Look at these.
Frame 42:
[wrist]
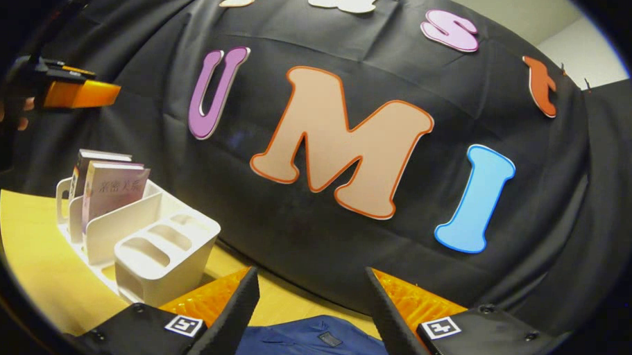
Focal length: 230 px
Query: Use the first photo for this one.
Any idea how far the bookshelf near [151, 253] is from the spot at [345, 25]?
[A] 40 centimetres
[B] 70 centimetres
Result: B
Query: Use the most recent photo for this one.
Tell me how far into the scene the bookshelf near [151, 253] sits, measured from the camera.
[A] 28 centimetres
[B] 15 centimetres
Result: A
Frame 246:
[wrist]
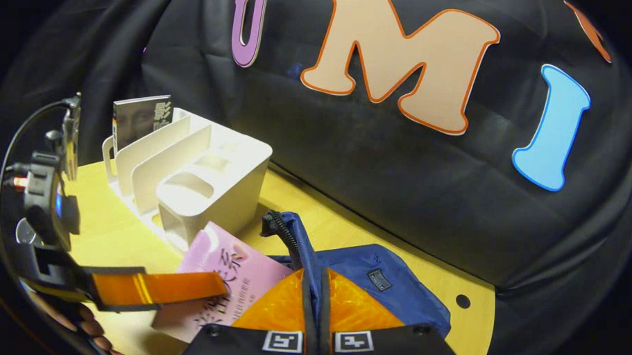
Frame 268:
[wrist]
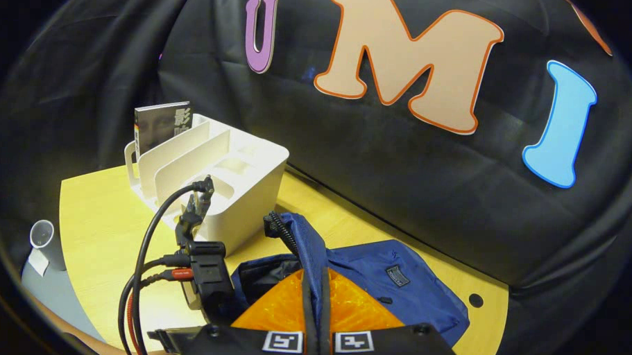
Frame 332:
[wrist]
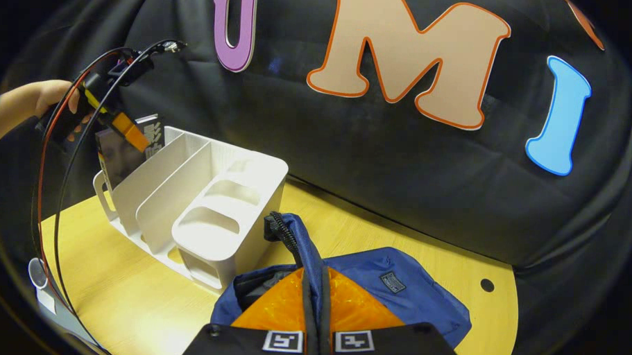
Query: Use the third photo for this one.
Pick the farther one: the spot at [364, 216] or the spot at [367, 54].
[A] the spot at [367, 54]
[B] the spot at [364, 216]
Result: B
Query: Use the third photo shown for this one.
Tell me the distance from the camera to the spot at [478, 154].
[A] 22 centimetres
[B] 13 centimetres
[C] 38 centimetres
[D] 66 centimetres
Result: C
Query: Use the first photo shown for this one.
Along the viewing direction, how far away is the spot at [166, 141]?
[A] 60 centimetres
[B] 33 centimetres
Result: A
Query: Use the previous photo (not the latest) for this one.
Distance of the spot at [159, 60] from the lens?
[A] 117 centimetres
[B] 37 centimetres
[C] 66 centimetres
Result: C
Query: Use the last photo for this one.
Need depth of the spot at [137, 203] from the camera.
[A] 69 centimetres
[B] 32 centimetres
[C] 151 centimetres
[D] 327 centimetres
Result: B
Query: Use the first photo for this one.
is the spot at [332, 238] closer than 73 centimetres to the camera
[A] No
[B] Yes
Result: B
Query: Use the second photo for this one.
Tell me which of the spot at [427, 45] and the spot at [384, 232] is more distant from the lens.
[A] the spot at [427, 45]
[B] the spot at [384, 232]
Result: B
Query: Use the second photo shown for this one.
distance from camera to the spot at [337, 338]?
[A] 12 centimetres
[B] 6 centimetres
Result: B
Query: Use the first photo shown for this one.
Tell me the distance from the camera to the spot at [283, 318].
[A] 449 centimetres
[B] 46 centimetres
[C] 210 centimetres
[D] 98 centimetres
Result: B
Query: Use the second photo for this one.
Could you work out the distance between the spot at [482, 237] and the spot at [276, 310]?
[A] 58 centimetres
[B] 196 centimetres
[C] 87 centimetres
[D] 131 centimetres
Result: A
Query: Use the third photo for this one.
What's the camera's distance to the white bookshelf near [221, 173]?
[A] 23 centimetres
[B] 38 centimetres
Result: B
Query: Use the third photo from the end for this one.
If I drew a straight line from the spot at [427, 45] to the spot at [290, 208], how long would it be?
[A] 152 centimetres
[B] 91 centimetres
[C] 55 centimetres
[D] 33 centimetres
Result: C
